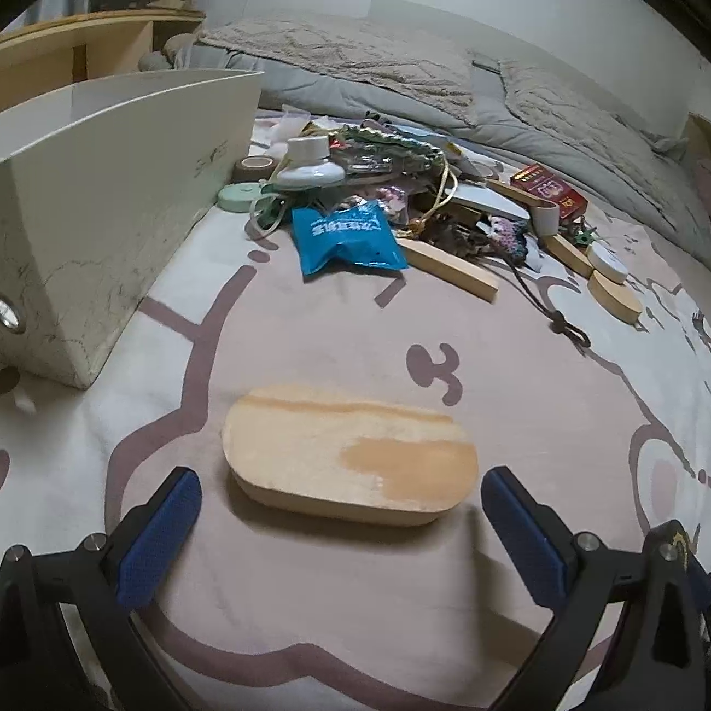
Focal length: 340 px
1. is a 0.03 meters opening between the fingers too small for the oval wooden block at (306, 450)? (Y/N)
Y.
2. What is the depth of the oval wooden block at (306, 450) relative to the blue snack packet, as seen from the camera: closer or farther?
Closer.
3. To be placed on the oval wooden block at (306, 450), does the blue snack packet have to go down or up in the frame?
Down.
